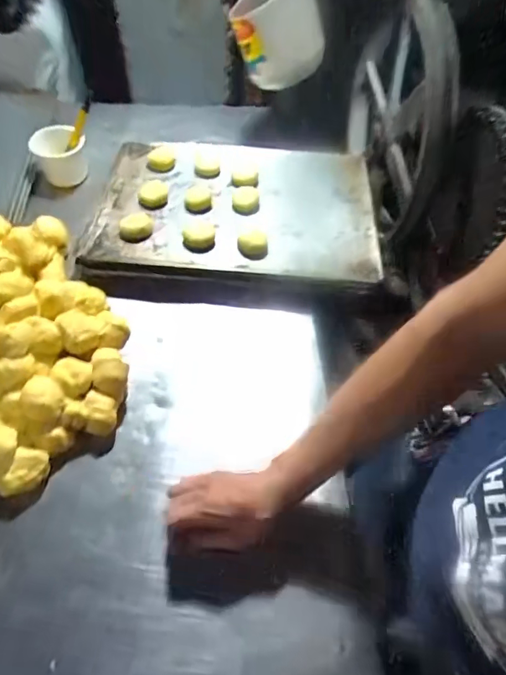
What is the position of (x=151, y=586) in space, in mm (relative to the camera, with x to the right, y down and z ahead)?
(-108, 264, 471)

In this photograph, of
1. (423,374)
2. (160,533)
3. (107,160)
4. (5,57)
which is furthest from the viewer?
(5,57)

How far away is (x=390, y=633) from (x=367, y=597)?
0.120ft

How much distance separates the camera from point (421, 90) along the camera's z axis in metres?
0.78

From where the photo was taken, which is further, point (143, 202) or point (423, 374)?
point (143, 202)

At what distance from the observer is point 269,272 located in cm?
67.7

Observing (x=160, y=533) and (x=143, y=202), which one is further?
(x=143, y=202)

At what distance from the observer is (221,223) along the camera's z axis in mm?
742

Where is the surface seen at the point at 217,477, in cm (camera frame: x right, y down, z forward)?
(-3.9, 15.4, 48.8)

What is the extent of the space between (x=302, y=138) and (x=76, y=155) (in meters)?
0.63

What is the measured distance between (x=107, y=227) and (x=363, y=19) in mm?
542

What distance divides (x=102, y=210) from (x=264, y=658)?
0.67 meters

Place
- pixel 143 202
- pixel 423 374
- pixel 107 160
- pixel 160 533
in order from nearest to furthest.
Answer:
1. pixel 423 374
2. pixel 160 533
3. pixel 143 202
4. pixel 107 160

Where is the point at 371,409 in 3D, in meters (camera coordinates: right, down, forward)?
(0.121, 0.074, 0.454)

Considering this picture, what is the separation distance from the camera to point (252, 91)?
1.03m

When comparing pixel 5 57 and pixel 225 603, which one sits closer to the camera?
pixel 225 603

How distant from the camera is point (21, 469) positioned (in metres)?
0.50

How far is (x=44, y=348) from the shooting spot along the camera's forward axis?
55.5 centimetres

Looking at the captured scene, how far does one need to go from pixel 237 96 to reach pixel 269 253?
60.7 centimetres

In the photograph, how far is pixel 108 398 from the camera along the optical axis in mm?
555

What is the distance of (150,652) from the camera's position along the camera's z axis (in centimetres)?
42.9

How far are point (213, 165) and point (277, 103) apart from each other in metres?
0.35

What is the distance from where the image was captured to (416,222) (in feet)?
2.96
